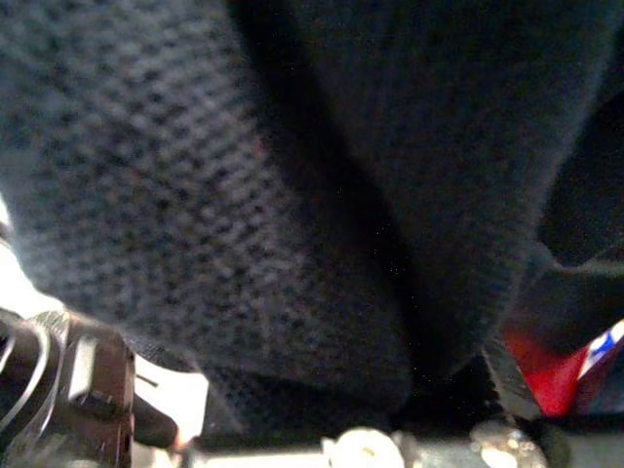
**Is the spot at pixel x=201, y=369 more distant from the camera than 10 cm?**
No.

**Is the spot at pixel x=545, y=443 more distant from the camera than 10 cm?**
No.

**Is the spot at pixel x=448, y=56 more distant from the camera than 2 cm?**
Yes.

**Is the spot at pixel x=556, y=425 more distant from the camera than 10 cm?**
No.

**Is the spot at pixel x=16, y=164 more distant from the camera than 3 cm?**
Yes.

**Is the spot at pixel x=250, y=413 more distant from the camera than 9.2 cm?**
No.

